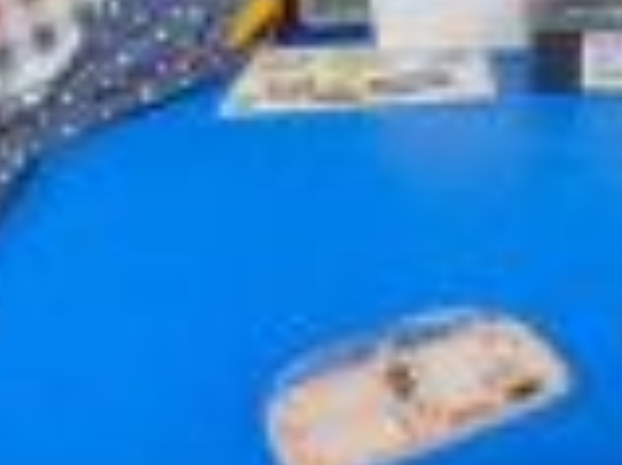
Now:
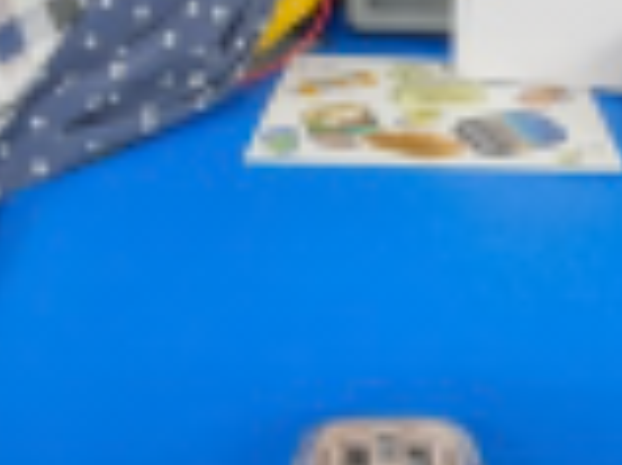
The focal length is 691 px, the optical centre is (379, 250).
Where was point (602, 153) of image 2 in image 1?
[480, 88]
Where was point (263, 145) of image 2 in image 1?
[230, 106]
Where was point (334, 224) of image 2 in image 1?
[274, 144]
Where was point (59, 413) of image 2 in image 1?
[81, 254]
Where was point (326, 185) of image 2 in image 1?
[273, 124]
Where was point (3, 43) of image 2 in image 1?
[42, 39]
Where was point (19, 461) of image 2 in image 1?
[52, 280]
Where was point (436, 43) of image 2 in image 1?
[367, 32]
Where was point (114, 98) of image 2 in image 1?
[122, 78]
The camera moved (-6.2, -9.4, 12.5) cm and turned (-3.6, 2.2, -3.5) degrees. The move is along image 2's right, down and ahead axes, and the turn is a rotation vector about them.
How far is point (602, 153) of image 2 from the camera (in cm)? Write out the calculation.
Same point in image 1: (480, 88)
Lens distortion: too large to triangulate
Estimated depth ≈ 38.2 cm
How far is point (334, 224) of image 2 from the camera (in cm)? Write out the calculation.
Same point in image 1: (274, 144)
Lens distortion: small
Without the rotation = (274, 144) rotated by (3.6, -2.2, 3.5) degrees = (253, 91)
Parallax in y = 91 - 224 = -133 px
Pixels from centre = 91 - 250 = -159 px
Depth = (focal length * move down - pixels from centre * move ahead) / parallax = (691 * (-9.4) - (-159) * 12.5) / (-133) = (-6495.4 - (-1987.5)) / (-133) = -4507.9 / (-133) = 33.9 cm
